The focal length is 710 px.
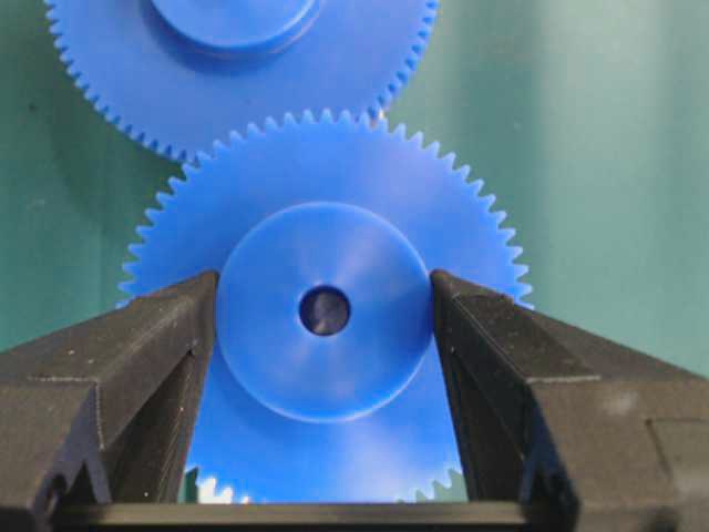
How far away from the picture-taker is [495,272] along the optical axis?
6.70 inches

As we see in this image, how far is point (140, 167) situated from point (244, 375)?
11.0 centimetres

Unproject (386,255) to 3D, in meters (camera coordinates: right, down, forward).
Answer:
(0.010, -0.001, 0.158)

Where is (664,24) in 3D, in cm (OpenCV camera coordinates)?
(10.7, -7.9, 23.3)

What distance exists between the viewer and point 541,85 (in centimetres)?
23.3

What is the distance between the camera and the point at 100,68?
18.3 cm

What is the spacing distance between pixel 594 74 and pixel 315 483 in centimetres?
15.9

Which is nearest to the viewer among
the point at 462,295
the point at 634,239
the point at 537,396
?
the point at 537,396

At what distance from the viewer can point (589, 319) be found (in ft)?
0.75

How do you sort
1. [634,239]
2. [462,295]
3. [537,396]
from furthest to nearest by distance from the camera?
[634,239] → [462,295] → [537,396]

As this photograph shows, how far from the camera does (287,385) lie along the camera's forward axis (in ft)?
0.52

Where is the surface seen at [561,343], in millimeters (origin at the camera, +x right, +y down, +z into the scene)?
(35, 13, 112)

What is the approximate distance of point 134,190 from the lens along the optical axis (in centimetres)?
23.9

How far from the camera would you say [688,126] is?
23.0cm

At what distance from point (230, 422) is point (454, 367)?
0.06 meters

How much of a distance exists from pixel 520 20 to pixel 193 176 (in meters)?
0.13

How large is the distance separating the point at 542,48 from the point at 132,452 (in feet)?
0.60

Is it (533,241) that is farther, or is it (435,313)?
(533,241)

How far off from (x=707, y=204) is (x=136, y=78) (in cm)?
18.2

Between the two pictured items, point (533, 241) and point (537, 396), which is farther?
point (533, 241)

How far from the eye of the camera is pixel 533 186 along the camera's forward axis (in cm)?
23.3

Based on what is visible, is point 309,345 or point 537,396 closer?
point 537,396

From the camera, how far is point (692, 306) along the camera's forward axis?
23.0 cm
